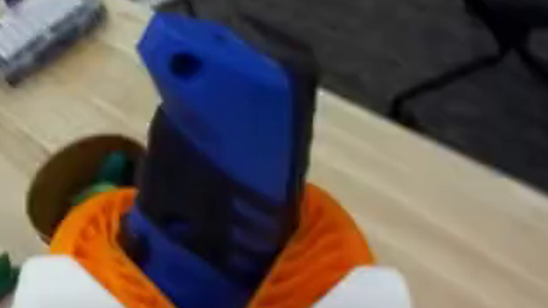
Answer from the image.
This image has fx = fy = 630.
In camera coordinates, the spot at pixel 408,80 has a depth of 210.7 centimetres.
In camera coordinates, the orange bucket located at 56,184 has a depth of 67.0 centimetres.
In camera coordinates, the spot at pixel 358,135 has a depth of 74.2 centimetres.
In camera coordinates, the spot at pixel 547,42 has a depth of 209.3 centimetres.
